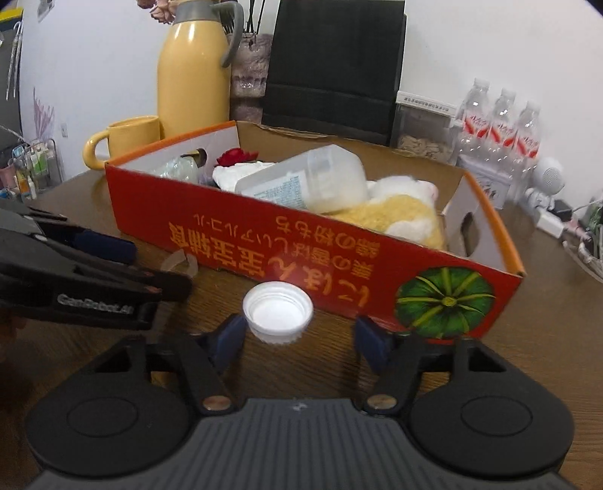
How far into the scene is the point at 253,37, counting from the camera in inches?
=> 17.1 in
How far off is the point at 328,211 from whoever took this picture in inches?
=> 7.0 in
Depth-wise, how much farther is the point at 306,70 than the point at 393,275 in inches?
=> 11.9 in
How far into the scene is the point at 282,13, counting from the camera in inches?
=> 15.9 in
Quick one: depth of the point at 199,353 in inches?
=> 3.0 in
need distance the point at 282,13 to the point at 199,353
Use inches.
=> 23.5 in
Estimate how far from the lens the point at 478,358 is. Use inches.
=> 2.9 in
